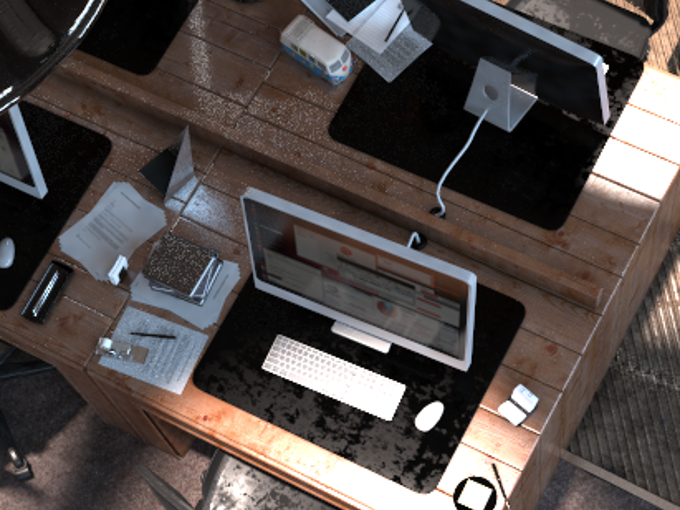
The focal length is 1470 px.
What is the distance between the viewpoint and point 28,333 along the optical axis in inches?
185

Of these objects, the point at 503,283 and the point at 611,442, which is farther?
the point at 611,442

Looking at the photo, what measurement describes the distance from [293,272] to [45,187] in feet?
3.06

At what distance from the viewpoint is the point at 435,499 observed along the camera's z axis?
430 centimetres

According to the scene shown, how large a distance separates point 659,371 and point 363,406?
4.23 ft

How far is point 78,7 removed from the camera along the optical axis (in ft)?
4.64

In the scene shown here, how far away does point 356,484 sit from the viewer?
14.3 ft

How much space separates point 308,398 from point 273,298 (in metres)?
0.35

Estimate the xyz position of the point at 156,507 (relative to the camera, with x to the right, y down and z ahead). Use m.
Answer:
(-0.65, 0.89, 5.16)

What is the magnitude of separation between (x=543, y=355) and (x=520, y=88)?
861mm

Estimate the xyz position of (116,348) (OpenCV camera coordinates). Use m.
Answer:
(-0.69, 0.29, 4.58)

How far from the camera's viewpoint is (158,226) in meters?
4.80

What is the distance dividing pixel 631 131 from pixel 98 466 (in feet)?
7.23

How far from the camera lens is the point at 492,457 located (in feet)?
14.2

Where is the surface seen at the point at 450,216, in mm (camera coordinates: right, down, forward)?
(353, -122, 4688)

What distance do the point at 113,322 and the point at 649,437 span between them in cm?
188

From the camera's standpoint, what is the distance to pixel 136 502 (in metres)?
5.19

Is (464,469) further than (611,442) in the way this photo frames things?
No

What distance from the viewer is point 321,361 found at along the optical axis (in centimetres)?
450

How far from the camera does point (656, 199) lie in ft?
15.2
